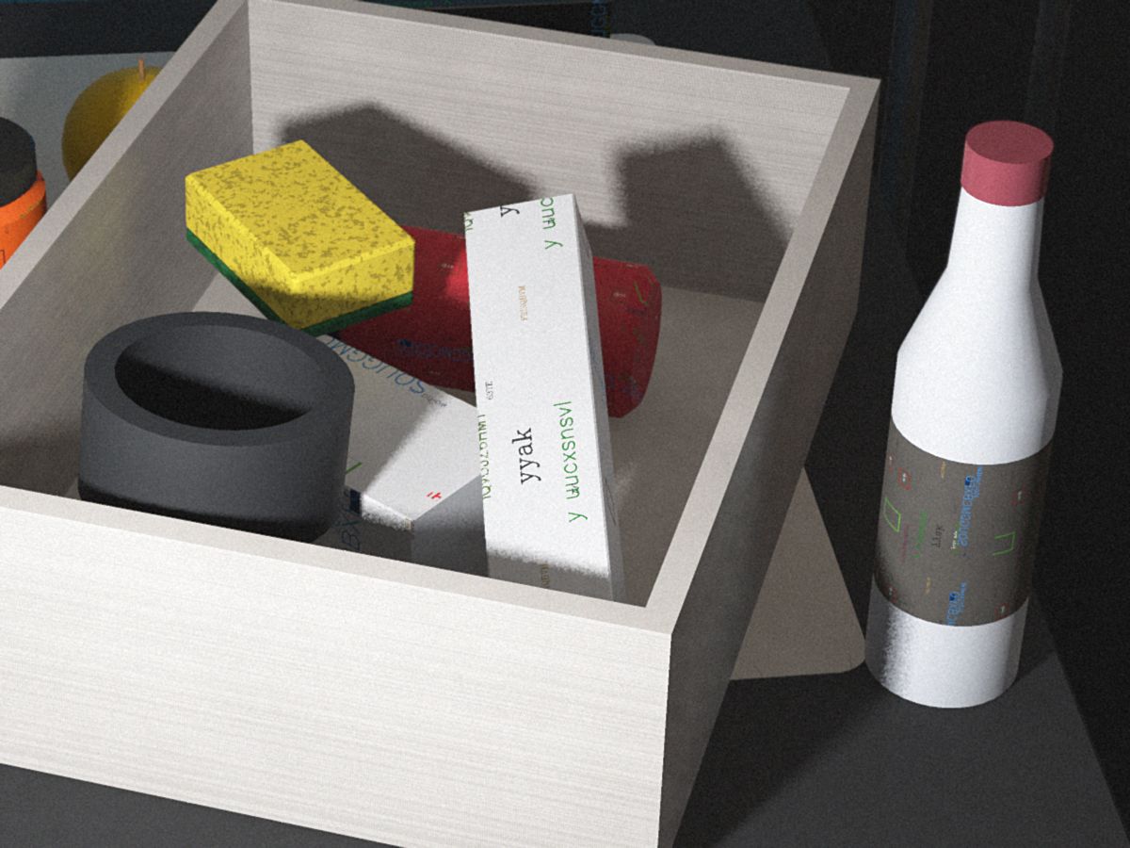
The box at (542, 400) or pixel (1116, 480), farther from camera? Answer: pixel (1116, 480)
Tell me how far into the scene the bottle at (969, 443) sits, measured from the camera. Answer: roughly 1.06 meters
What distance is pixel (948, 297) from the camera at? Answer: roughly 1.05 meters
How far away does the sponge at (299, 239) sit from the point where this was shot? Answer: roughly 1.18 meters
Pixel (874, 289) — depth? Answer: roughly 1.37 meters
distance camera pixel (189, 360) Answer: roughly 1.10 meters
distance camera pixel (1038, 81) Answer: roughly 2.67 meters
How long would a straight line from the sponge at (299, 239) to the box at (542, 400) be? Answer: roughly 0.15 meters
